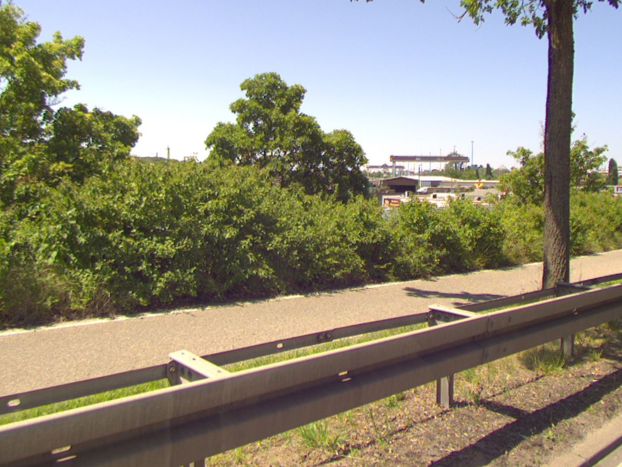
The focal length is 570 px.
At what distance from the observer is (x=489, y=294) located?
8460mm

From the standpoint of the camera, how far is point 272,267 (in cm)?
776

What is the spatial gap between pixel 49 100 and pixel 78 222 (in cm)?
254

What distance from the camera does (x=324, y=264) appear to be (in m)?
8.09

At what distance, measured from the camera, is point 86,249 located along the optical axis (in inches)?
237

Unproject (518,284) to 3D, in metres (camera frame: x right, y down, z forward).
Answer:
(3.31, 0.77, 9.42)

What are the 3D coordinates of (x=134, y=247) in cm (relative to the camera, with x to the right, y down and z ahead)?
(-197, 15, 631)

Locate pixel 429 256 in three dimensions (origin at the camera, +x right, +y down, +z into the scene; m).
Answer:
(2.06, 0.39, 10.24)

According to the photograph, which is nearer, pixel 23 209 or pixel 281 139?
pixel 23 209

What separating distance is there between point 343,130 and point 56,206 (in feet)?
39.4

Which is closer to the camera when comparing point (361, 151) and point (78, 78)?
point (78, 78)

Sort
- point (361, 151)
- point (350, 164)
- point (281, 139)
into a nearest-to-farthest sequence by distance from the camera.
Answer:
1. point (281, 139)
2. point (361, 151)
3. point (350, 164)

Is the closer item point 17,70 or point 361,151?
point 17,70

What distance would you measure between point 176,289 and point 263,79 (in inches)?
420

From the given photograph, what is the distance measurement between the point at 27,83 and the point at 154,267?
9.48ft

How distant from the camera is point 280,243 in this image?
25.1ft

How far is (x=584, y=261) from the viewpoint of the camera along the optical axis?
13272 mm

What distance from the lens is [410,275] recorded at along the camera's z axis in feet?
31.3

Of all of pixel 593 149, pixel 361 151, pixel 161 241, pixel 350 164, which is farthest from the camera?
pixel 593 149

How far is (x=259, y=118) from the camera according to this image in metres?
15.9

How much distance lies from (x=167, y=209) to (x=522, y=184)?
19.5 metres

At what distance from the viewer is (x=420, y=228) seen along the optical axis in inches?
423

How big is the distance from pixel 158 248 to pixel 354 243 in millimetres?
3685
